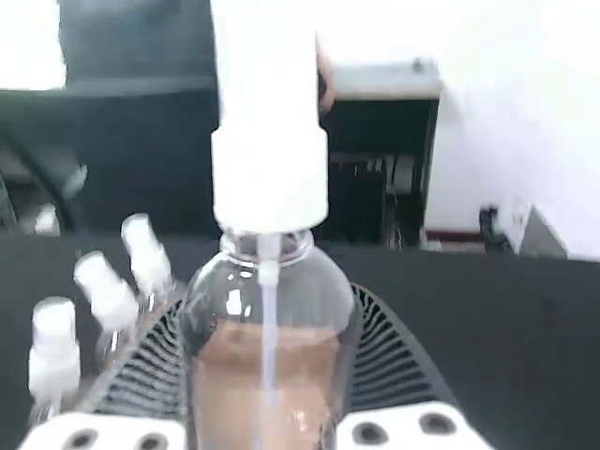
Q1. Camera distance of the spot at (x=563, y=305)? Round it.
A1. Estimated at 0.38 m.

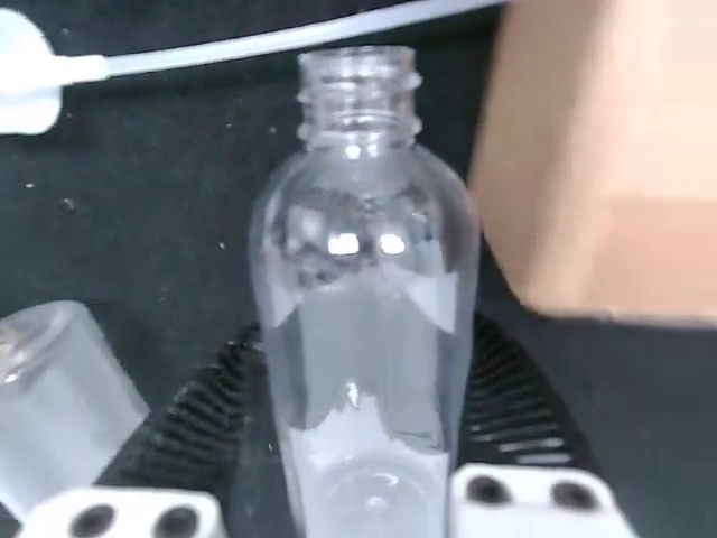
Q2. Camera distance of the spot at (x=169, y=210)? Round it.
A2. Estimated at 0.13 m.

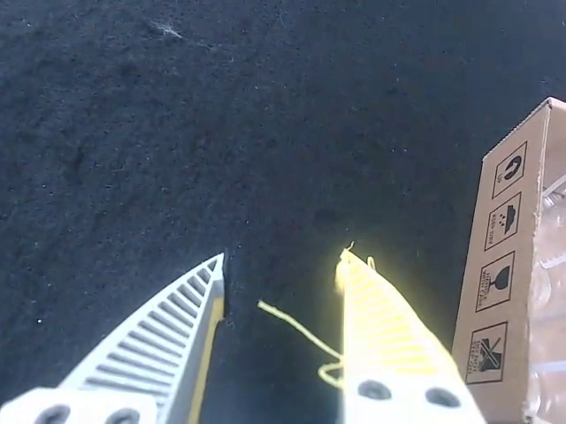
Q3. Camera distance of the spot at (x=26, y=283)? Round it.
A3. Estimated at 0.17 m.

